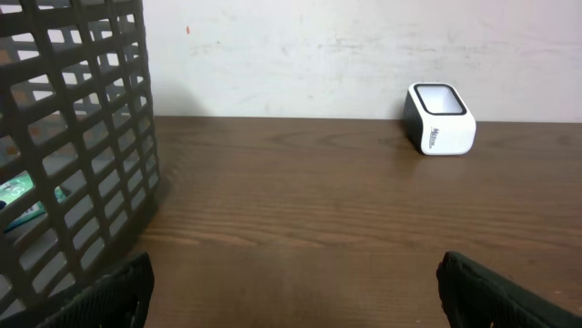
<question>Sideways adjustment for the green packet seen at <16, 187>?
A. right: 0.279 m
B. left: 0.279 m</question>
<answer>B.</answer>
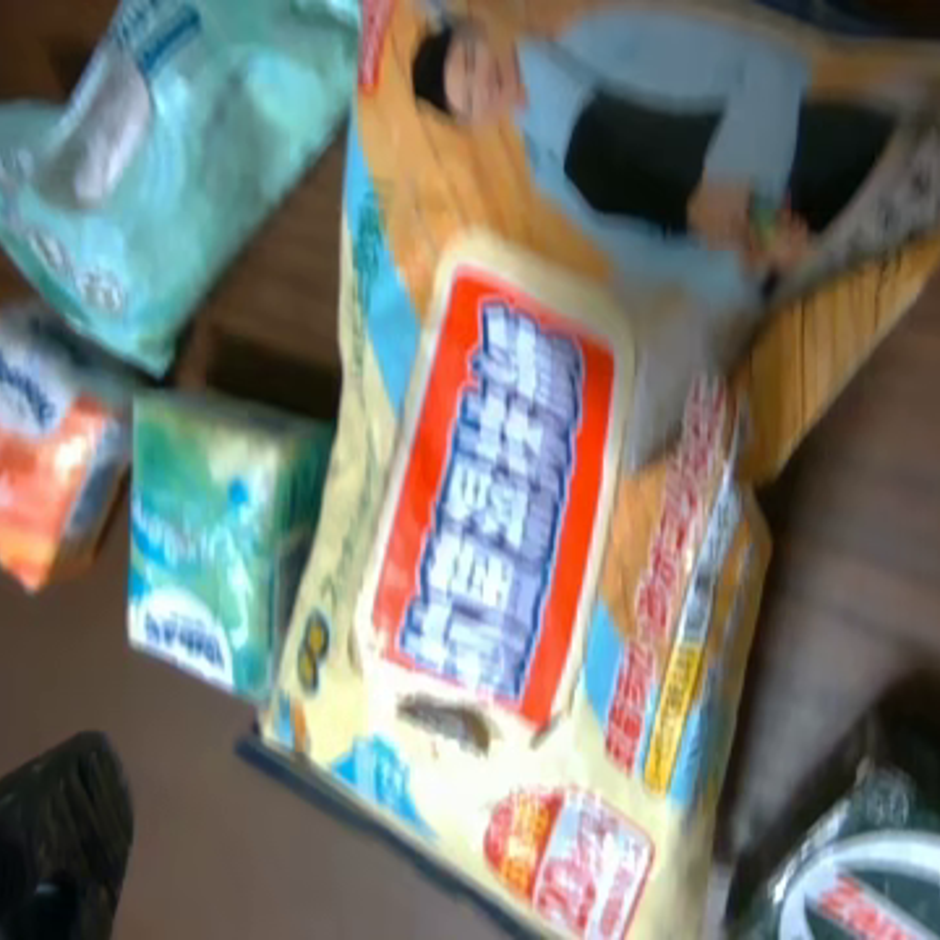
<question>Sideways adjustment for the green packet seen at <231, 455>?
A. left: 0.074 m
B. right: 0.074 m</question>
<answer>A.</answer>
